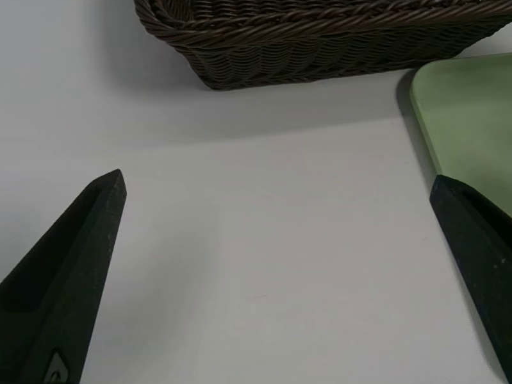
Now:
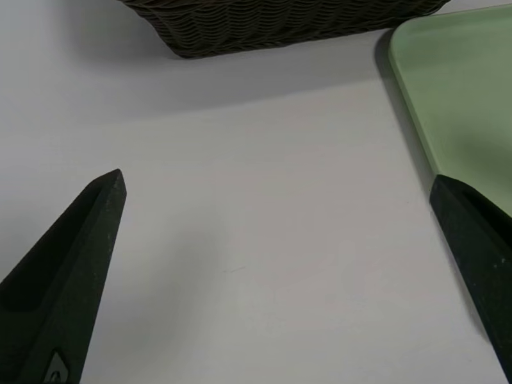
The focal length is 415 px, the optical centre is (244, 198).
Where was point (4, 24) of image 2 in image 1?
[45, 49]
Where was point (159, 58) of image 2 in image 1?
[190, 88]
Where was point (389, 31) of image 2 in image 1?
[411, 71]
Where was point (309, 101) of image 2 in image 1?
[332, 136]
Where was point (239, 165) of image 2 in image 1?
[264, 195]
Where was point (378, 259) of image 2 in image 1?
[395, 293]
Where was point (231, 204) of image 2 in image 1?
[255, 232]
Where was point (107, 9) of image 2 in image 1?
[142, 40]
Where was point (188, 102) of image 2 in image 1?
[216, 132]
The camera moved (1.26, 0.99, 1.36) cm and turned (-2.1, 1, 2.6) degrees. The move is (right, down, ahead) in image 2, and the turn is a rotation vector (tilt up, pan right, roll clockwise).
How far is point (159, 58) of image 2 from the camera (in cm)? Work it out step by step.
Same point in image 1: (190, 88)
Lens distortion: small
With the camera's turn undone = (190, 88) rotated by (2.1, -1, -2.6) degrees = (177, 74)
Parallax in x = 177 - 159 = 18 px
Pixels from centre = 177 - 244 = -67 px
Depth = (focal length * move right - pixels from centre * move ahead) / parallax = (415 * 1.26 - (-67) * 1.36) / 18 = (522.9 - (-91.12)) / 18 = 614.02 / 18 = 34.1 cm
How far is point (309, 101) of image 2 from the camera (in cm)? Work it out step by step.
Same point in image 1: (332, 136)
Lens distortion: small
With the camera's turn undone = (332, 136) rotated by (2.1, -1, -2.6) degrees = (322, 117)
Parallax in y = 117 - 101 = 16 px
Pixels from centre = 117 - 198 = -81 px
Depth = (focal length * move down - pixels from centre * move ahead) / parallax = (415 * 0.99 - (-81) * 1.36) / 16 = (410.85 - (-110.16)) / 16 = 521.01 / 16 = 32.6 cm
